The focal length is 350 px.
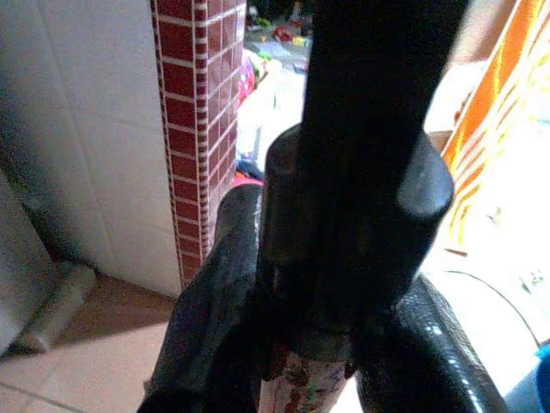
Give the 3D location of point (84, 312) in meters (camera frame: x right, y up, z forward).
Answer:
(-0.467, -0.258, 0.826)

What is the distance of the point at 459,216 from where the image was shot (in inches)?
42.06

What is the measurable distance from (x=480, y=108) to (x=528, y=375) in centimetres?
60.0

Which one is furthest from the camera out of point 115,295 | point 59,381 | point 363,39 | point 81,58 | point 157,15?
point 115,295

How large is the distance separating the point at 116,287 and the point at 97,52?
0.593 m

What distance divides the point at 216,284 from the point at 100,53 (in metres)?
0.536

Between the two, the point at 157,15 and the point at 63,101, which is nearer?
the point at 157,15

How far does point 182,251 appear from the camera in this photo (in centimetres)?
72.1

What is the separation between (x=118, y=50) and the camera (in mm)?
473

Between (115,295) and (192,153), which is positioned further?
(115,295)

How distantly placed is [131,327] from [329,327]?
872 millimetres

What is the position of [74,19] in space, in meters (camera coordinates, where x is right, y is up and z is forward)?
(-0.276, 0.248, 0.464)

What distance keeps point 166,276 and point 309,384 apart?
2.604 feet

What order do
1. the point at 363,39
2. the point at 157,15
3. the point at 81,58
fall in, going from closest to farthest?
the point at 363,39 → the point at 157,15 → the point at 81,58

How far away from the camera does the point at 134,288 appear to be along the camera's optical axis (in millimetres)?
877

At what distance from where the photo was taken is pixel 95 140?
1.953 ft

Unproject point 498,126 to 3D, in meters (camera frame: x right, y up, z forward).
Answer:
(0.556, 0.198, 0.888)

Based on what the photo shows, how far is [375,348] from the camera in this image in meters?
0.062

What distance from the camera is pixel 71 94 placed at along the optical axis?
21.48 inches

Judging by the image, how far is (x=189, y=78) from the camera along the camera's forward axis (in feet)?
1.520

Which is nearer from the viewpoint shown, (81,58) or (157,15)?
(157,15)

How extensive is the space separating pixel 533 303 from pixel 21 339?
1291mm

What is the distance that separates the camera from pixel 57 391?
2.339 feet
